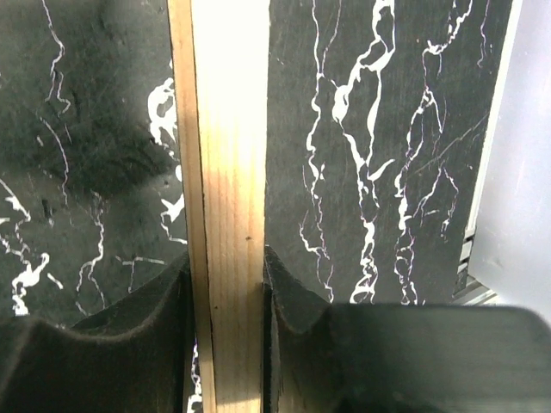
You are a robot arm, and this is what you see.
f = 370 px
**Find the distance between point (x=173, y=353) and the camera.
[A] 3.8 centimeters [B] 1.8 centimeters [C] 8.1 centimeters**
[C]

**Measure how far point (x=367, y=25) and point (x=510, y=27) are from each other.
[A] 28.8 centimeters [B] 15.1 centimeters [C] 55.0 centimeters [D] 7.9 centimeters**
[B]

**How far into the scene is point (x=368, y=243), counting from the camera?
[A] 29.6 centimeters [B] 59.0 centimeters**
[A]

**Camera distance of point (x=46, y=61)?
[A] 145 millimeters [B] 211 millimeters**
[A]

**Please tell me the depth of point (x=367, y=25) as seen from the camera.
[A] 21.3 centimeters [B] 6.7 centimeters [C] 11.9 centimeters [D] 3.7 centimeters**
[A]

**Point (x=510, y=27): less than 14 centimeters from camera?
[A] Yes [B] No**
[B]

